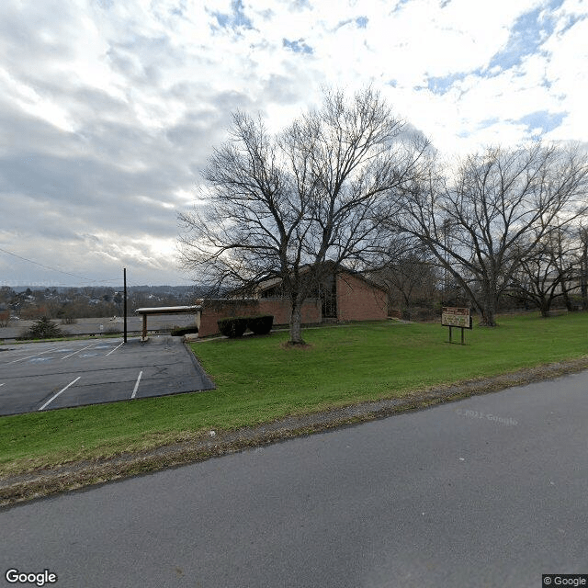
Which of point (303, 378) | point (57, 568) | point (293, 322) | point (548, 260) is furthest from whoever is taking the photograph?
point (548, 260)

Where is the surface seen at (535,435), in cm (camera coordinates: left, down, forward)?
(-307, 181, 413)

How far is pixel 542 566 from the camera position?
213 centimetres

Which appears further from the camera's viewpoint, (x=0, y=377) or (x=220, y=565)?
(x=0, y=377)

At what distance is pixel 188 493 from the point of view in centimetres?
298

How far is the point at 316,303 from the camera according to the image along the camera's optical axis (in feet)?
108

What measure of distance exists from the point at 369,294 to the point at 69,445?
31.8 m

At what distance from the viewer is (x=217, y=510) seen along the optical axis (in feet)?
8.97

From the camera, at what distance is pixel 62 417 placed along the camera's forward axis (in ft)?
25.2

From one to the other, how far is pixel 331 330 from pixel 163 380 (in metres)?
16.6

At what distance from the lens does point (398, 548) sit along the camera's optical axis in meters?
2.29

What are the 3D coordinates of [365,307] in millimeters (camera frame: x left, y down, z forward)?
(-7508, 1405, 34219)

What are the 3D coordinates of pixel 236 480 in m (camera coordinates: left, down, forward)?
(0.56, 1.83, 3.18)

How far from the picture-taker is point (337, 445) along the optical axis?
395 centimetres

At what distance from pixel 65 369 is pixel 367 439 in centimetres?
1550

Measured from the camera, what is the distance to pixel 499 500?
111 inches

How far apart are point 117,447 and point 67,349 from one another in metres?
25.4

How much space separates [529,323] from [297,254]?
2584cm

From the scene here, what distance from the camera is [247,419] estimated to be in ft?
15.9

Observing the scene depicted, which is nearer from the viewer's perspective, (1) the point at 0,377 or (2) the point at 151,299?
(1) the point at 0,377

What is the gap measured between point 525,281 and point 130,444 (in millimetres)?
50484

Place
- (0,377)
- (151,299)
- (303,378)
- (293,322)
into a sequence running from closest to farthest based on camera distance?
(303,378) → (0,377) → (293,322) → (151,299)

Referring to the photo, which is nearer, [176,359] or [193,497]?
[193,497]
